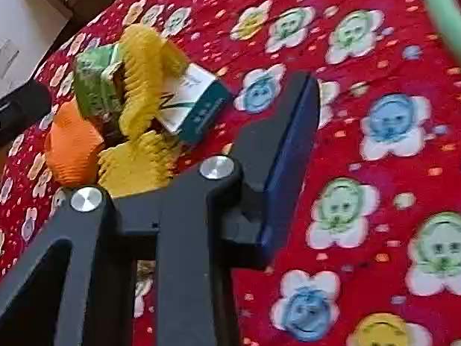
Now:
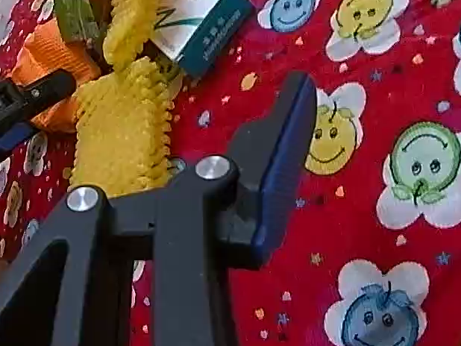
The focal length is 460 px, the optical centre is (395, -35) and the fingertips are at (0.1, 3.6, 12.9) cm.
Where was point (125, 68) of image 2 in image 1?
[137, 139]
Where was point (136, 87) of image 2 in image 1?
[145, 152]
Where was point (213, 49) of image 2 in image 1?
[203, 125]
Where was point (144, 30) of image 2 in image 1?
[151, 111]
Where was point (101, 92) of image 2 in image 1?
[118, 156]
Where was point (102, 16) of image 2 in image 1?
[119, 96]
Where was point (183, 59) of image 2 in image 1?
[181, 132]
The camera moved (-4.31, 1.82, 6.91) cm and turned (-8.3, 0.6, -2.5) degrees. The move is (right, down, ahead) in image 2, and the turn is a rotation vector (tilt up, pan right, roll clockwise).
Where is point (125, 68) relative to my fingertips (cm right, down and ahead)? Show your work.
In image 1: (137, 139)
Lens distortion: too large to triangulate
Depth ≈ 19.7 cm
Right of the camera ≈ -13.5 cm
Down from the camera ≈ 5.2 cm
Offset = (right, down, depth) − fingertips = (-13.5, 5.2, 19.7) − (0.1, 3.6, 12.9) = (-13.6, 1.6, 6.8) cm
Would closing now pinch that exact spot? no
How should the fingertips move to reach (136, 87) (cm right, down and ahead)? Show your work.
In image 1: (145, 152)
Lens distortion: too large to triangulate
Depth ≈ 18.4 cm
Right of the camera ≈ -12.1 cm
Down from the camera ≈ 5.7 cm
Offset = (right, down, depth) − fingertips = (-12.1, 5.7, 18.4) − (0.1, 3.6, 12.9) = (-12.2, 2.1, 5.5) cm
Would closing now pinch that exact spot? no
